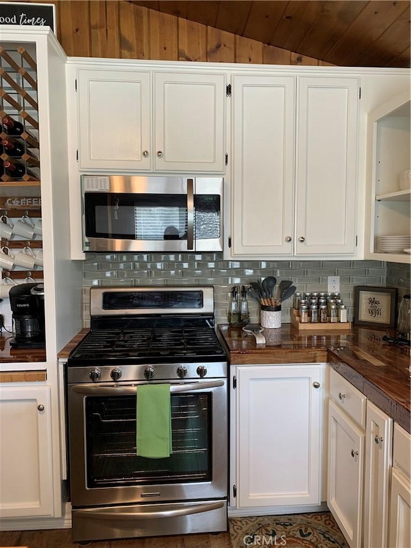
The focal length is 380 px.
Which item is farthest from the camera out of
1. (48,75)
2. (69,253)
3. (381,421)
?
(69,253)

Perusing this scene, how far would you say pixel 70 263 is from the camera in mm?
2088

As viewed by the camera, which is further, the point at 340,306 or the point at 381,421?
the point at 340,306

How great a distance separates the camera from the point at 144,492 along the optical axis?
6.04ft

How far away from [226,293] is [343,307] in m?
0.72

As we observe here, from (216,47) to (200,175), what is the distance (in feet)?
2.75

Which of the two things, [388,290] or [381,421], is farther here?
[388,290]

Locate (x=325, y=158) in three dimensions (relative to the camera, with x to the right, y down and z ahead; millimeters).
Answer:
(679, -656, 2131)

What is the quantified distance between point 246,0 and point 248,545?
2719 millimetres

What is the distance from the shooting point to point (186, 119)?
6.76 ft

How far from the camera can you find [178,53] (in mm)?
2266

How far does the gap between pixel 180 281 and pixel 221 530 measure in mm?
1368

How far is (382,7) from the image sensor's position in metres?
1.76

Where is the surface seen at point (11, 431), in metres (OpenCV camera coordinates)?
(-0.93, 0.76, 1.81)

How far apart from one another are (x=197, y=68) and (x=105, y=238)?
1.05 metres

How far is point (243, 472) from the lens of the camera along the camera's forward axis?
6.24 ft

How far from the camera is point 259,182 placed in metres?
2.11

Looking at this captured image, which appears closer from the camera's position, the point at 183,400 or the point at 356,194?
the point at 183,400

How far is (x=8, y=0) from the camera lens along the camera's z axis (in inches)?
84.7

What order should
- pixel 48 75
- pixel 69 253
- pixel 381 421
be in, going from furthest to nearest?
pixel 69 253 > pixel 48 75 > pixel 381 421

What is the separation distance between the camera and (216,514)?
1.88m

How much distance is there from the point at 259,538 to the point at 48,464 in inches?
43.1

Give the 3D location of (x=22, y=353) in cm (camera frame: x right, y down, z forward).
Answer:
(-91, 39, 186)
